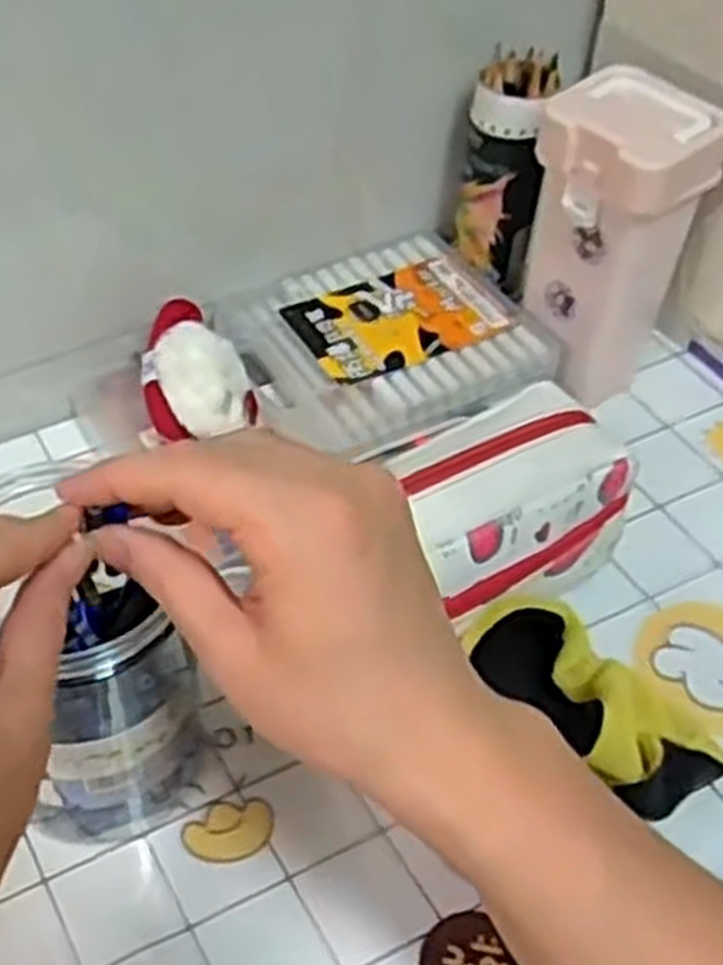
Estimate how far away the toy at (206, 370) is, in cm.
61.3
